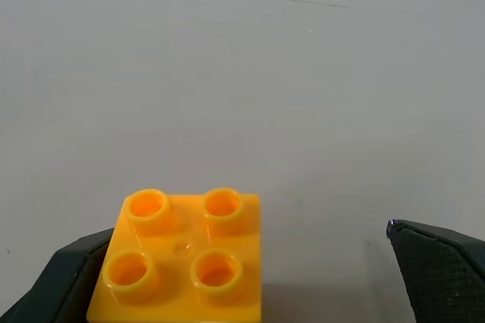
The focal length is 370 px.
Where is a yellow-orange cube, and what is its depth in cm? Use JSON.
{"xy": [175, 309], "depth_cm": 6.7}
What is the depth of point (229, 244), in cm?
7.6
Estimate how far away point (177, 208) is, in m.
0.083
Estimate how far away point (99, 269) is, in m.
0.077
